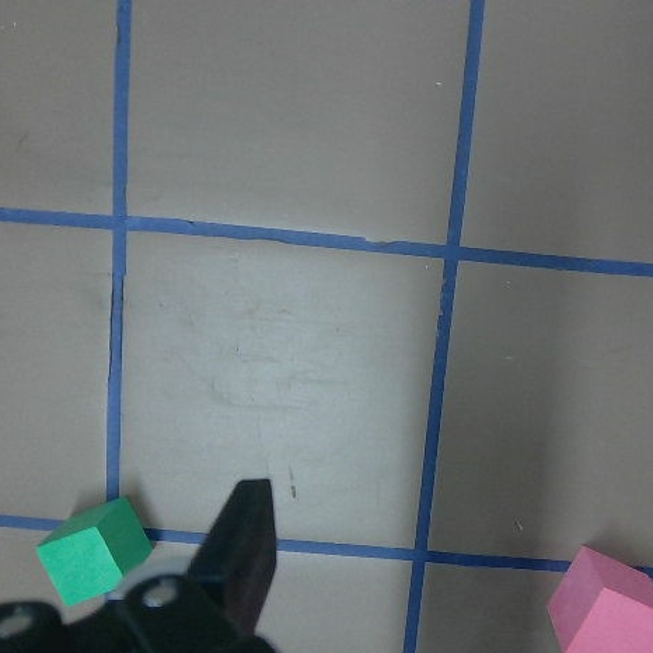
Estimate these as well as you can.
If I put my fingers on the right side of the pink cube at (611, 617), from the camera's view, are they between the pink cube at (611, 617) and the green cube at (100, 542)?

No

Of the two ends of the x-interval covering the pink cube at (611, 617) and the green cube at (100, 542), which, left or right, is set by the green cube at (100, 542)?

Left

